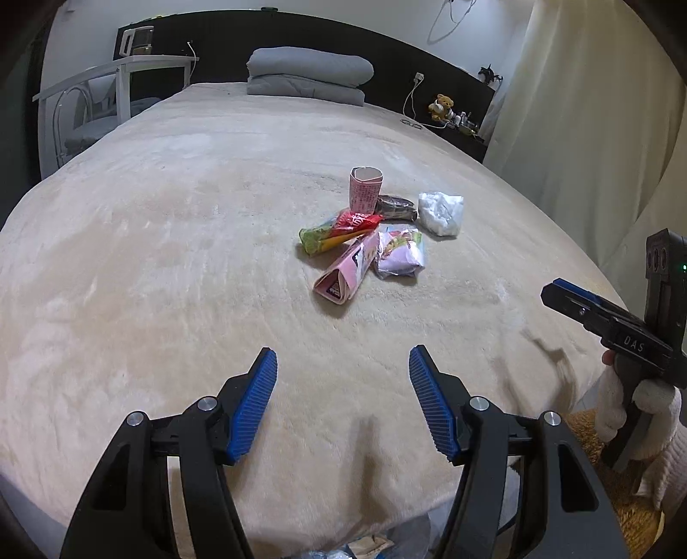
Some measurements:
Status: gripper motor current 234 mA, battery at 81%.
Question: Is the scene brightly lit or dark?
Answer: Brightly lit

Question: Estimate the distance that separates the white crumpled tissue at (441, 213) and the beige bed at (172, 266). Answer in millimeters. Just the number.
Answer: 275

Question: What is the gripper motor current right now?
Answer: The gripper motor current is 234 mA.

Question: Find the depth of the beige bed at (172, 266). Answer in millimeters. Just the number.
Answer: 181

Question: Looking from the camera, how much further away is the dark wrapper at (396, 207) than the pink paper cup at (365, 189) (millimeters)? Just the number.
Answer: 44

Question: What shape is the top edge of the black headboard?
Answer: Curved, like an arch

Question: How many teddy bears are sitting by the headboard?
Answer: One

